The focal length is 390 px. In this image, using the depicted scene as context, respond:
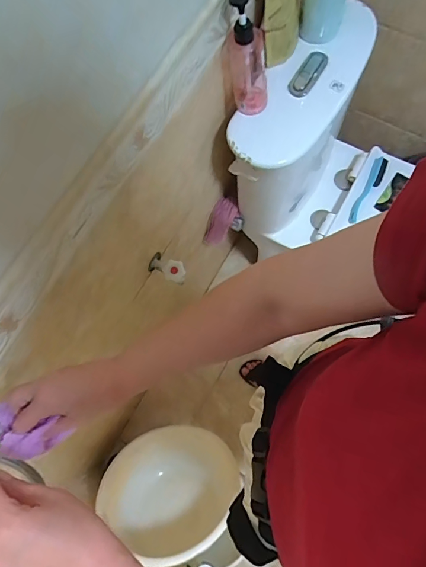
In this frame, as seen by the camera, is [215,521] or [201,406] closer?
[215,521]

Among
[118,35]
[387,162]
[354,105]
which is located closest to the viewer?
[118,35]

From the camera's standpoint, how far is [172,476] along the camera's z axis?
3.433 ft

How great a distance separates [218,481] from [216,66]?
97.9 cm

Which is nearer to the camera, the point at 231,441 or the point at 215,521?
the point at 215,521

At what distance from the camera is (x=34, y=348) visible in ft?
1.940

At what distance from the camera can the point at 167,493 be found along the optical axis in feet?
3.385

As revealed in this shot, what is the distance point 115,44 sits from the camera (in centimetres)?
65.3

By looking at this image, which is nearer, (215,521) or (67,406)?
(67,406)

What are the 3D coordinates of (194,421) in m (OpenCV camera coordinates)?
(-0.060, 0.454, 1.274)

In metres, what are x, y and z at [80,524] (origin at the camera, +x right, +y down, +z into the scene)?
(-0.104, 0.190, 0.309)

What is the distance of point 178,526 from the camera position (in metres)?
1.004

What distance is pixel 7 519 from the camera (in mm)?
288

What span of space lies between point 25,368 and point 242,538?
39.4 centimetres

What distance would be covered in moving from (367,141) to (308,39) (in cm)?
57.2

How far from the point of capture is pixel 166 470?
3.448ft

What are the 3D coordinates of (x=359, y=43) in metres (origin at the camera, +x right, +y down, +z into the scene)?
(0.267, -0.438, 0.699)

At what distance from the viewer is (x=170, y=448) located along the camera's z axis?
1065mm

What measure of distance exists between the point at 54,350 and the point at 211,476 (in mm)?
638

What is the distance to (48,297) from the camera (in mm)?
554

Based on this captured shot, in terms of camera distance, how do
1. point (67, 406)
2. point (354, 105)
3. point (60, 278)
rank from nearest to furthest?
point (67, 406) < point (60, 278) < point (354, 105)

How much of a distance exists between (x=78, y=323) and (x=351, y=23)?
2.292ft

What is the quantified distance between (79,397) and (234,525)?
23.4cm
